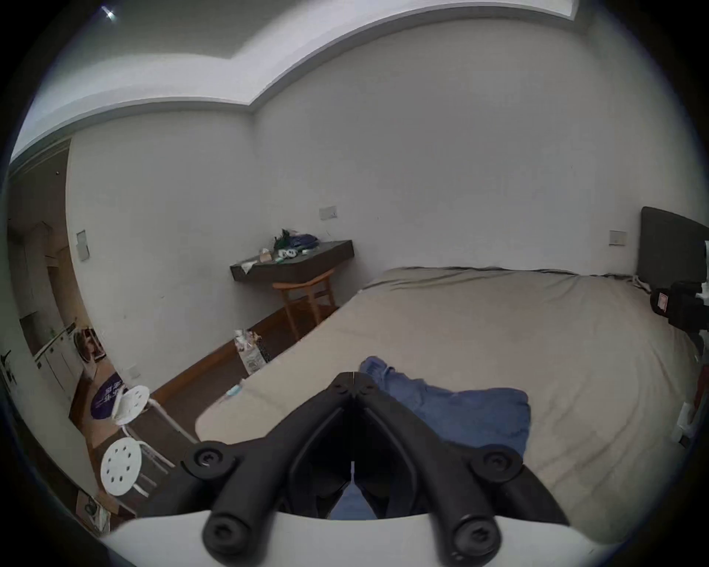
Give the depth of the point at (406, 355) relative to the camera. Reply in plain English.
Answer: The point at (406, 355) lies at roughly 0.65 m from the camera.
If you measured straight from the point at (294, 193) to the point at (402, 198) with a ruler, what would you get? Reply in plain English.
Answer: A string stretched from the point at (294, 193) to the point at (402, 198) would measure 1.00 m.
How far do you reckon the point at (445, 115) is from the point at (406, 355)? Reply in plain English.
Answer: A straight line from the point at (445, 115) to the point at (406, 355) would be 1.36 m long.
